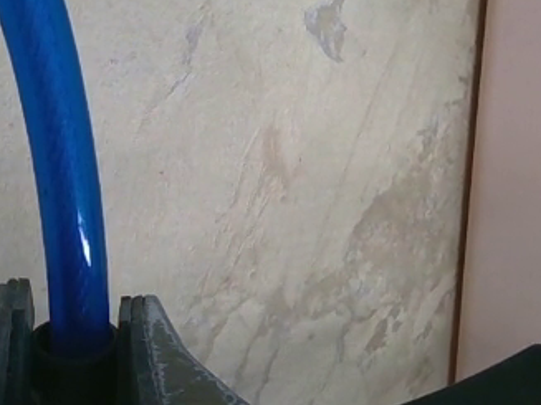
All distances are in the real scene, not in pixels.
Tell me the distance between point (402, 133) and point (467, 131). Round it.
Answer: 3 inches
Tell me the distance between point (452, 214) and point (439, 359). Round it.
Answer: 4 inches
Tell me the distance between point (70, 70) and point (432, 7). Round it.
Answer: 11 inches
Is point (467, 131) or is point (187, 149) the farther one from the camera?
Answer: Point (467, 131)
Which is the far one, point (402, 133) or point (70, 70)?
Answer: Point (402, 133)
